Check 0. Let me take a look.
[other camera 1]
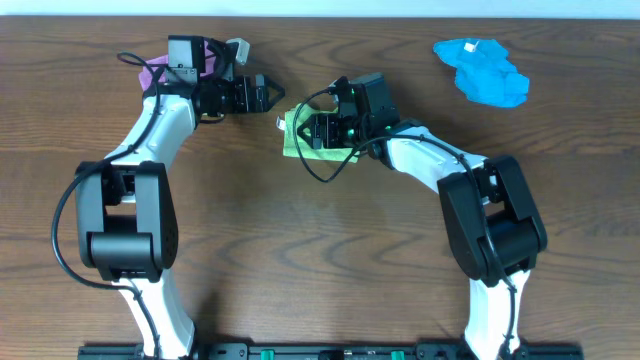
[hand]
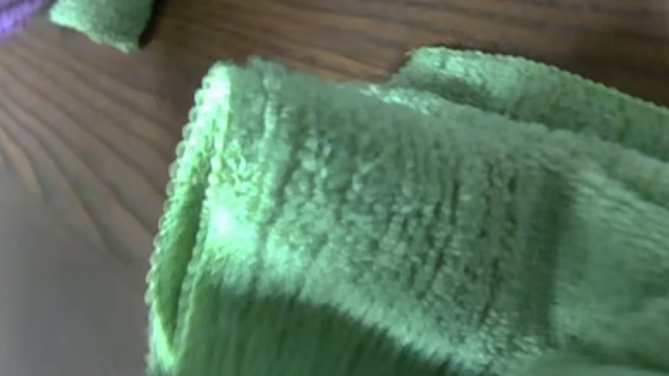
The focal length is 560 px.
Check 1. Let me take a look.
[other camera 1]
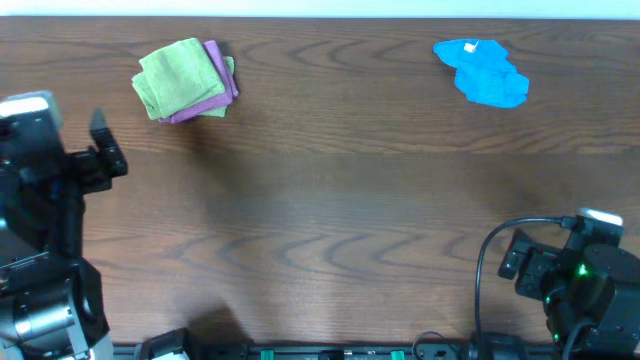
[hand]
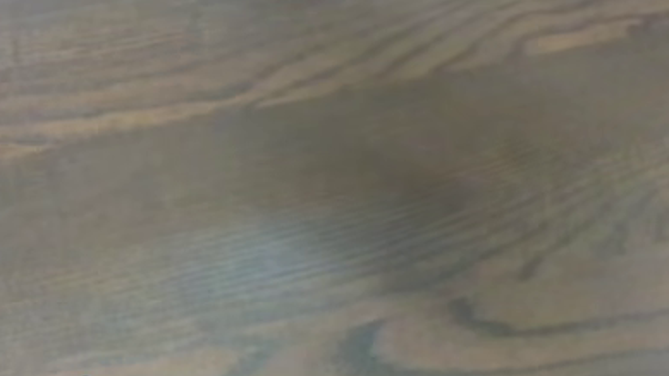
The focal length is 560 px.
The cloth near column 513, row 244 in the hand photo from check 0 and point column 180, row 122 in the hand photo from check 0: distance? approx. 0.162 metres
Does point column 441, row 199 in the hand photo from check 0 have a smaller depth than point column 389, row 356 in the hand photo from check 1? yes
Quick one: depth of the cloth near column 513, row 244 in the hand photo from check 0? approx. 0.097 metres
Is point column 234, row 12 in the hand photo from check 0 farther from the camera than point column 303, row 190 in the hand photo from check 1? no
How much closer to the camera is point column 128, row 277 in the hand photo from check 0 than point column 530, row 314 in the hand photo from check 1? 0.130 metres
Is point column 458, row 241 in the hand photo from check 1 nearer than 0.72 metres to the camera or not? yes
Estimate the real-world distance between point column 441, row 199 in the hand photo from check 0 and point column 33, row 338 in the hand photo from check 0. approx. 0.257 metres
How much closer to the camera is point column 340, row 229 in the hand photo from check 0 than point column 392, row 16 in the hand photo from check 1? 0.376 metres
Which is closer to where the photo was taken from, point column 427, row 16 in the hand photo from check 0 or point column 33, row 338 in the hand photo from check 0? point column 427, row 16 in the hand photo from check 0
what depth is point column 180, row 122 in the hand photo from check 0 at approx. 0.225 metres
